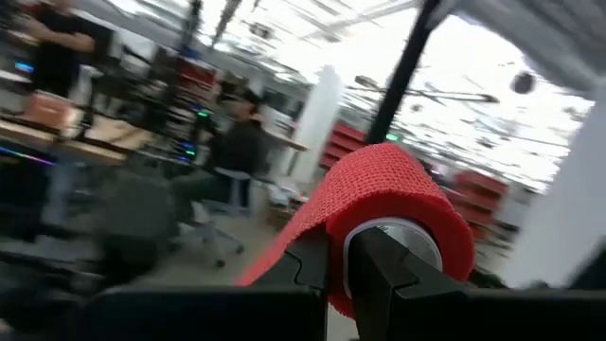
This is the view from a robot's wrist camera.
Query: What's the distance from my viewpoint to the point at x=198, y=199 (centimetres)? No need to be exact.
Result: 243
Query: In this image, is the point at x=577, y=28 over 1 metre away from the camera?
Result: yes
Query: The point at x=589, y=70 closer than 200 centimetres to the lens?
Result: no
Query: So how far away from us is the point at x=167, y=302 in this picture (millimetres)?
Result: 34
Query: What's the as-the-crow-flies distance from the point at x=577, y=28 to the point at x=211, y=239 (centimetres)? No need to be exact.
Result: 326
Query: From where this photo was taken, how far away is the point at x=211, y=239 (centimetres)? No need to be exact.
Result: 274
